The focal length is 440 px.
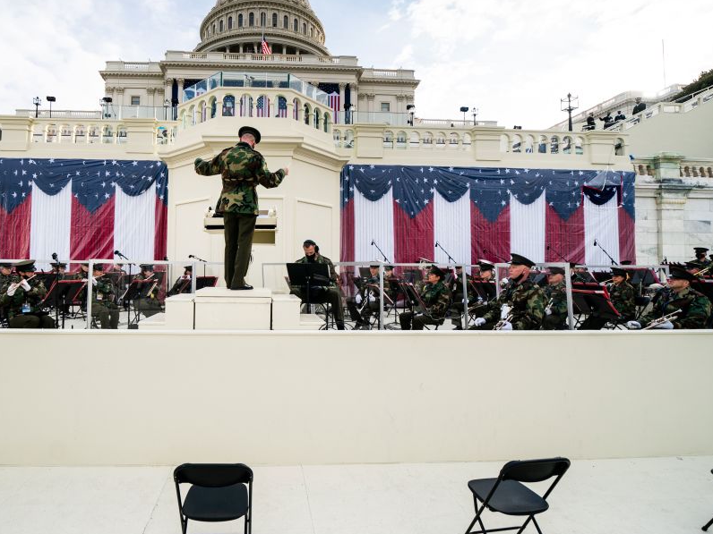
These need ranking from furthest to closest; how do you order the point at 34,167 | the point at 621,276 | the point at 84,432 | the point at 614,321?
the point at 34,167 > the point at 621,276 > the point at 614,321 > the point at 84,432

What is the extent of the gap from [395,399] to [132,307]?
198 inches

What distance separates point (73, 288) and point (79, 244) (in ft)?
18.4

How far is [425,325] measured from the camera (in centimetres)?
816

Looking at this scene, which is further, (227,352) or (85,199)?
(85,199)

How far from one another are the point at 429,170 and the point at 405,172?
31.0 inches

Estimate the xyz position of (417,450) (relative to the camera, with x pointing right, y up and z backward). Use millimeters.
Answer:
(577, -1871, -4839)

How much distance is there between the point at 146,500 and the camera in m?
3.65

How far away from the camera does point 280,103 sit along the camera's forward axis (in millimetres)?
10077

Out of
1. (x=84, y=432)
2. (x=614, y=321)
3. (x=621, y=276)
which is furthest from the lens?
(x=621, y=276)

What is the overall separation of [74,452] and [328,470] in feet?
8.30

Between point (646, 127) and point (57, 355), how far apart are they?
25590 millimetres

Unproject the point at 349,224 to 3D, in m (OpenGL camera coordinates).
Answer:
(-0.29, 1.28, -13.35)

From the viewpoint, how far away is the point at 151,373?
4222 mm

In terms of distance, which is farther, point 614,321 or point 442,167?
point 442,167

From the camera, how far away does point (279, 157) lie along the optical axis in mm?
9833

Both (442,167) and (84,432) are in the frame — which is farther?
(442,167)

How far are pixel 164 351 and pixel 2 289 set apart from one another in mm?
4947

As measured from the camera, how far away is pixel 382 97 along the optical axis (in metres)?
54.3

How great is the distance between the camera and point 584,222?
15198mm

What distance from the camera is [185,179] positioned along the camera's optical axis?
10.3 metres

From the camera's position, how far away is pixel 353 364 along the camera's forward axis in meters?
4.63

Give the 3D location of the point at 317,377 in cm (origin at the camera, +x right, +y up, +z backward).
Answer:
(-43, -112, -456)
